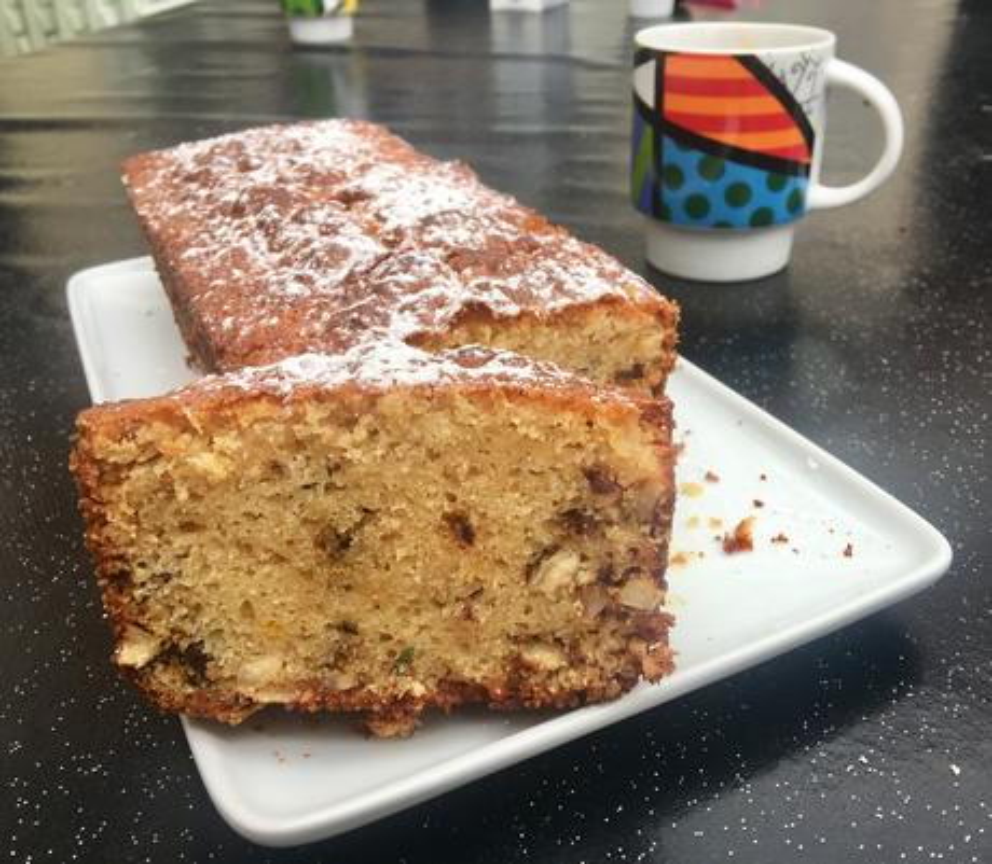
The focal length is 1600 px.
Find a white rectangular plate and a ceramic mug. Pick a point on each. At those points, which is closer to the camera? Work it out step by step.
White rectangular plate: at (704, 589), depth ≈ 37.7 cm
Ceramic mug: at (738, 143), depth ≈ 51.4 cm
Depths: 37.7 < 51.4
Answer: white rectangular plate
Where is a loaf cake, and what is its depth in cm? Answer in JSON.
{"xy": [380, 444], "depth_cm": 33.0}
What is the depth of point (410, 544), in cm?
33.7
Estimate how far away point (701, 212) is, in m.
0.53
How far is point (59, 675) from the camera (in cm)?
37.0
